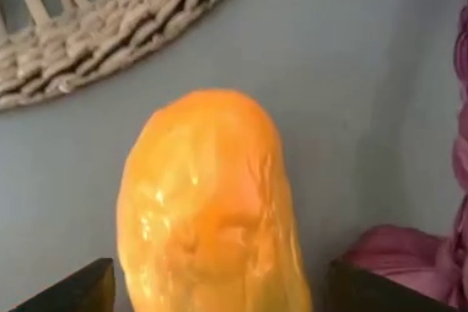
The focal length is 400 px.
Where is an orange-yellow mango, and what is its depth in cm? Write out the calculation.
Pixel: (213, 252)
Endpoints: (124, 277), (298, 243)
Size in the image = √((298 - 124)² + (277 - 243)²) = 177 px
True size ≈ 5.5 cm
Distance from the camera = focal length × true size / size in the image = 400 × 5.5 / 177 = 12.4 cm
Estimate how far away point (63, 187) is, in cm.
17.3
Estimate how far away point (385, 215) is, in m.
0.152
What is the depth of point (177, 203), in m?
0.114
